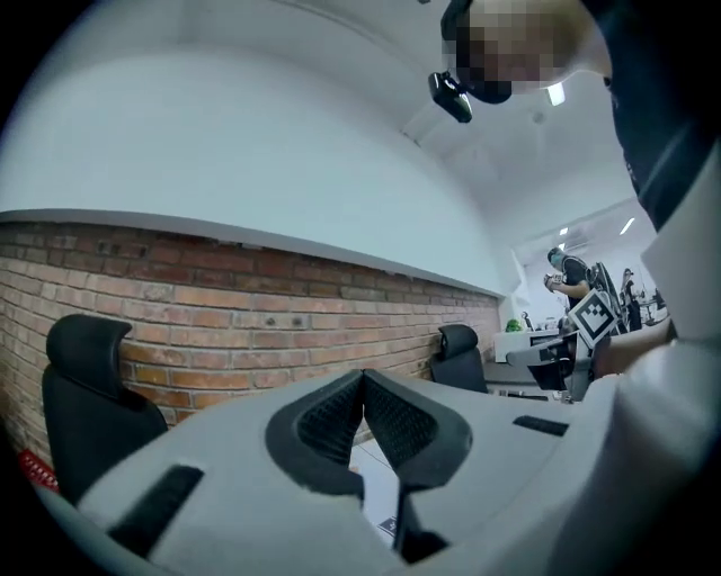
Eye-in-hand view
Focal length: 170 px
The estimated depth of point (249, 339) from the camera is 44.1 centimetres.
The picture puts point (432, 330) at a depth of 94.0 centimetres.
Point (341, 438) sits 8.1 centimetres from the camera.
From the camera's viewpoint, the closer of point (295, 401) and point (234, 306) is point (295, 401).
The camera sees point (213, 271) at a depth of 42.0 centimetres.
